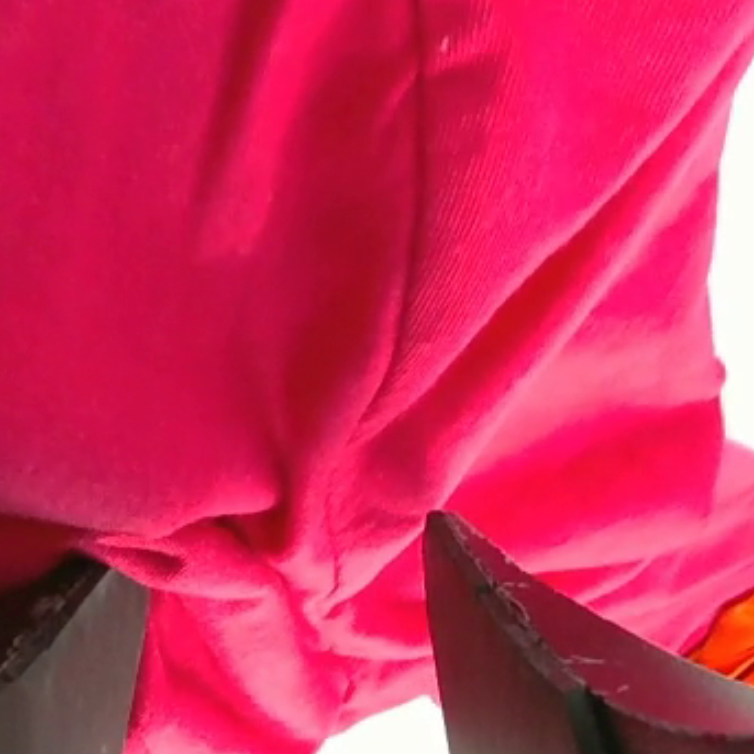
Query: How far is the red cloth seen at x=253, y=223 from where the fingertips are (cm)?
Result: 5.9 centimetres.
